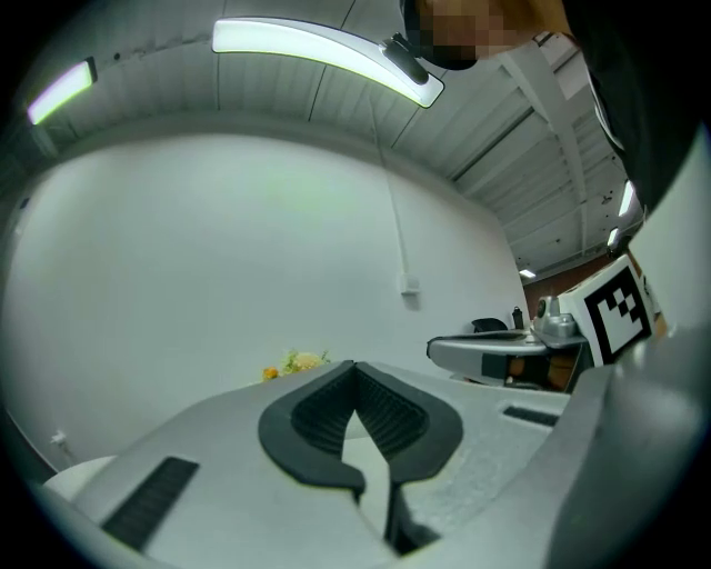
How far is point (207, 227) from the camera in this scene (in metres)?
0.488

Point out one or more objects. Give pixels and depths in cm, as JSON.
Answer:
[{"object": "flowers", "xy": [292, 362], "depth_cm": 31.1}]

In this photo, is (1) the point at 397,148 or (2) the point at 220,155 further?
(1) the point at 397,148

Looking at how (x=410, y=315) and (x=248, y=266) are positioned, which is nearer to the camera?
(x=248, y=266)

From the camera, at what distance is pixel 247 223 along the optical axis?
1.823ft

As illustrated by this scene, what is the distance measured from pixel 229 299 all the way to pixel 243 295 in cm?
5.0

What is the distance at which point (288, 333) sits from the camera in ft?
1.655

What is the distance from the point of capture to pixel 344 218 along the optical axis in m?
0.735

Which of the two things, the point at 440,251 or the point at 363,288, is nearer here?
the point at 363,288

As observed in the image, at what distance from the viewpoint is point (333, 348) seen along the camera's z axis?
54.3cm

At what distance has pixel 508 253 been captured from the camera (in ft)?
4.880

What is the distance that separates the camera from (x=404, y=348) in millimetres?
637

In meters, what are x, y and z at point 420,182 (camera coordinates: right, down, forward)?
(0.506, -0.774, 1.140)

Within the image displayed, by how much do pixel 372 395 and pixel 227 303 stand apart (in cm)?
56.1

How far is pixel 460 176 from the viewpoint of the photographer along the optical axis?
4.738ft

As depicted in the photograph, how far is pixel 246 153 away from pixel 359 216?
685 mm

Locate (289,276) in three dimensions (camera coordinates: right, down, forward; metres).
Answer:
(-0.231, -0.021, 0.563)

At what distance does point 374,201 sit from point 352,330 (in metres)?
0.676
